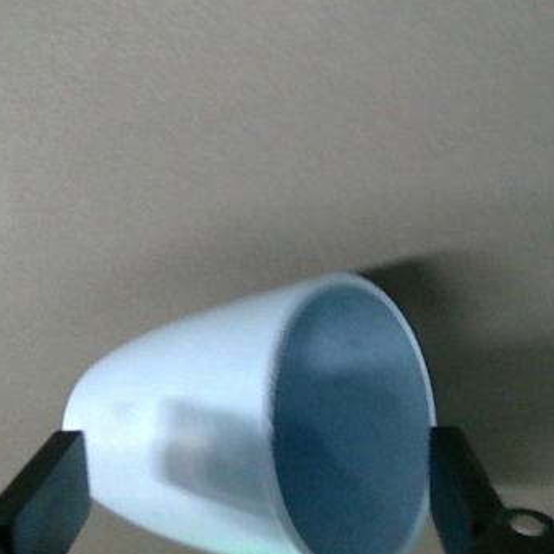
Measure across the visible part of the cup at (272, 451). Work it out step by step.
Physical size ≈ 10.2 cm
Opposite edges: (102, 503), (432, 404)
Apparent size = √((432 − 102)² + (503 − 404)²) = 345 px
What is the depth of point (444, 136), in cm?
17.1
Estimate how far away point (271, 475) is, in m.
0.139
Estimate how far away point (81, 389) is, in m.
0.204
